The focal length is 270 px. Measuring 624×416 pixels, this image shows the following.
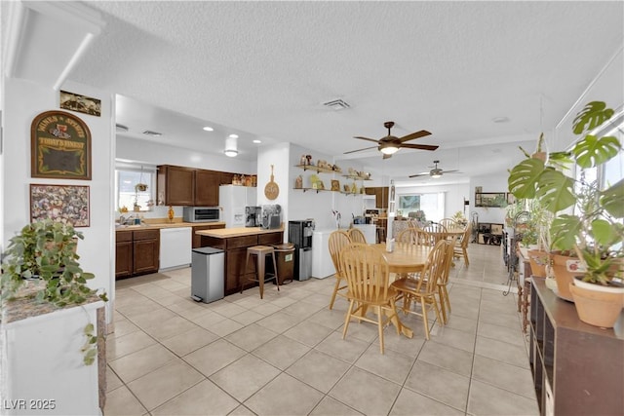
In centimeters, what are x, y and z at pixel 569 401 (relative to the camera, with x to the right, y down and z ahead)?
(115, 86, 120)

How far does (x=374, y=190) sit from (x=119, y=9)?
900cm

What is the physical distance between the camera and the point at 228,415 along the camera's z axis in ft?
5.41

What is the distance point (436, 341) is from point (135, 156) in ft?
17.9

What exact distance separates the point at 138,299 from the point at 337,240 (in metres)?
2.69

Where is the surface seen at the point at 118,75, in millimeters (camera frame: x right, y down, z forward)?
(-1613, -1105, 2244)

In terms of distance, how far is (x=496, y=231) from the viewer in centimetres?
859

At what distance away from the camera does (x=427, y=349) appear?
7.86ft

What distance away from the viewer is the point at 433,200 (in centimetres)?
1197

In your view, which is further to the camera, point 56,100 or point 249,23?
point 56,100

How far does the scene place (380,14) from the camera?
1.47m

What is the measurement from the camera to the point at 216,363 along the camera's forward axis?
215 cm

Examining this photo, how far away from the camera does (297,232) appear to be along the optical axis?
4430 millimetres

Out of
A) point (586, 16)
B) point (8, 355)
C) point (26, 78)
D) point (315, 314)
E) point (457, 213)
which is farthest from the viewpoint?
point (457, 213)

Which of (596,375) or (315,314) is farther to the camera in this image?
(315,314)

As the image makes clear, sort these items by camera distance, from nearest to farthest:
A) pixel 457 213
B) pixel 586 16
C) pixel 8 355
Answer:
pixel 8 355
pixel 586 16
pixel 457 213

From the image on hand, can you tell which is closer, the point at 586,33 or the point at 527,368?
the point at 586,33

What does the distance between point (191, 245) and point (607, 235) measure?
5.53m

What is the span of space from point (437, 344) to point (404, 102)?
2359mm

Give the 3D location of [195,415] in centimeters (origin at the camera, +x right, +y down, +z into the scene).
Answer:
(-71, 127, 164)

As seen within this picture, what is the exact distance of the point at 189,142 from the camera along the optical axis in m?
4.97

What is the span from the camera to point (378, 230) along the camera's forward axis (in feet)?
28.3

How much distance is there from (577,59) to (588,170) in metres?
1.45
